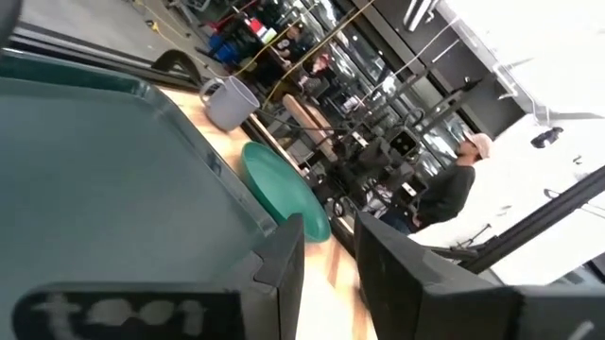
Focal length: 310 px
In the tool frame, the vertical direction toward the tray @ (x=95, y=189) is down.
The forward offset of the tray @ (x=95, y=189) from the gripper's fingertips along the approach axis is 16.8 centimetres.
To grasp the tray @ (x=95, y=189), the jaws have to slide left.
